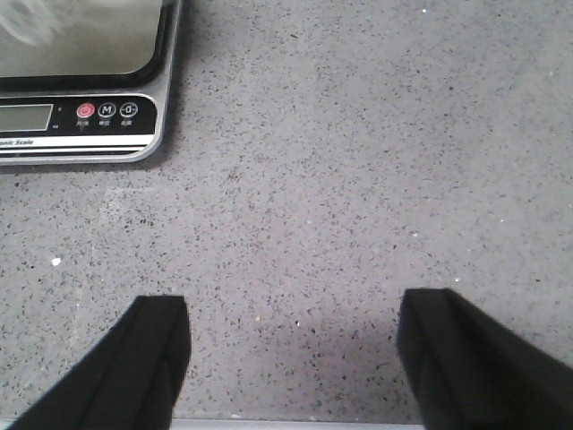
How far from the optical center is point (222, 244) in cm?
27.6

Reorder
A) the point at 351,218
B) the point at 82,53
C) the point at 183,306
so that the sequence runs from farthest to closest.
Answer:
the point at 82,53 → the point at 351,218 → the point at 183,306

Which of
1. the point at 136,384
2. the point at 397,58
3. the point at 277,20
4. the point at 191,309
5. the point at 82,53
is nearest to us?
the point at 136,384

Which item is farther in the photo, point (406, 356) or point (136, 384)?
point (406, 356)

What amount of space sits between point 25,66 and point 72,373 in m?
0.29

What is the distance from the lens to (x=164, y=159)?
30.6 centimetres

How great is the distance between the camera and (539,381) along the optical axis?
0.07m

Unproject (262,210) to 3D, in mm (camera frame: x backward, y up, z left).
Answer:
(-285, -3, 14)

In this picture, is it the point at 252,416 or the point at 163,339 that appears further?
the point at 252,416

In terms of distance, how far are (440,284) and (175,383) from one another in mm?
199

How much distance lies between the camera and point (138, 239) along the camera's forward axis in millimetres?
280

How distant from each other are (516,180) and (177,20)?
0.27 metres

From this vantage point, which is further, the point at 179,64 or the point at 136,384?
the point at 179,64

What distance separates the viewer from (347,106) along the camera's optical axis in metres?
0.32

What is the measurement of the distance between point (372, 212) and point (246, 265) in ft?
0.28

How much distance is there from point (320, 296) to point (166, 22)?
0.746 feet

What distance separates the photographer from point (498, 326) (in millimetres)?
85

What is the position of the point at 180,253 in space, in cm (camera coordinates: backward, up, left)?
(-27.4, -3.1, 6.4)

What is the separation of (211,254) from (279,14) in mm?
212

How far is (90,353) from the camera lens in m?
0.08

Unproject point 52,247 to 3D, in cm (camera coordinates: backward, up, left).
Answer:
(-28.0, -2.7, 14.6)

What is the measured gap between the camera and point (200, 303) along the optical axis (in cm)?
26.0

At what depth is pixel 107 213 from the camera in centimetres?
28.9
